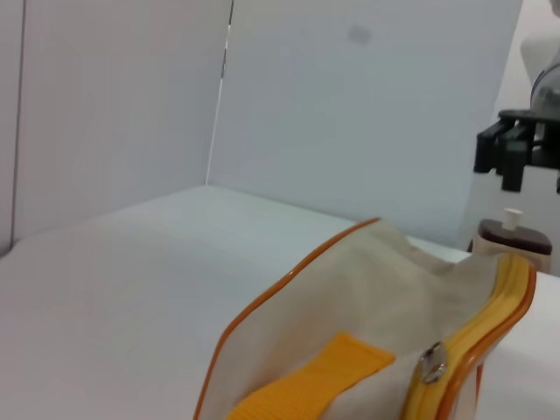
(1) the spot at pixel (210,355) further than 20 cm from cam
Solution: yes
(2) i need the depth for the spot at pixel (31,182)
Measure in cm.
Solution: 51.5 cm or so.
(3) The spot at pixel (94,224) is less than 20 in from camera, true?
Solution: no
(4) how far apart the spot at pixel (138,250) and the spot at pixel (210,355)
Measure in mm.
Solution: ~202 mm
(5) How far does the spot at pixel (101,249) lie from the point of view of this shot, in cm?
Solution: Somewhere near 53.1 cm.
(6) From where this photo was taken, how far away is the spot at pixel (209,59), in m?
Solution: Depth: 0.798 m.
